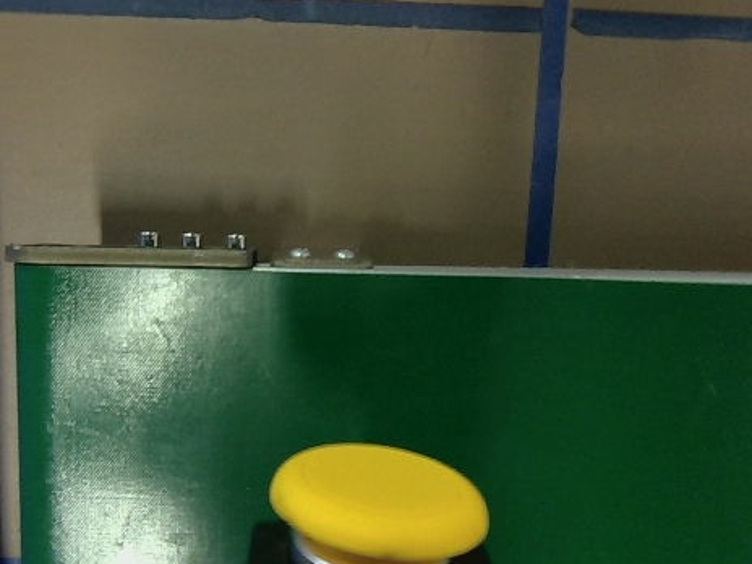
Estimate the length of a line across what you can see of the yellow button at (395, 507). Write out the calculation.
True span ≈ 4.3 cm
Edges: (269, 491), (486, 519)
Span in pixels = √((486 - 269)² + (519 - 491)²) = 219 px
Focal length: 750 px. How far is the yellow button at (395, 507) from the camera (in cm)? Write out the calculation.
Depth = focal length × true span / span in pixels = 750 × 4.3 / 219 = 14.7 cm
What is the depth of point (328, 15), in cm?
29.9
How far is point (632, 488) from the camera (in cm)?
25.1
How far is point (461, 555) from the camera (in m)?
0.14
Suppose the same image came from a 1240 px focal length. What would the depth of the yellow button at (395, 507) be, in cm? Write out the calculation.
Depth = focal length × true span / span in pixels = 1240 × 4.3 / 219 = 24.3 cm
